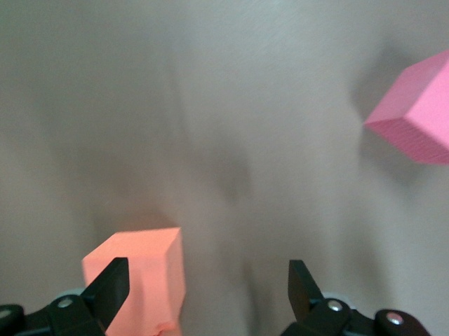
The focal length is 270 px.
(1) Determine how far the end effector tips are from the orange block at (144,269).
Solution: 49 mm
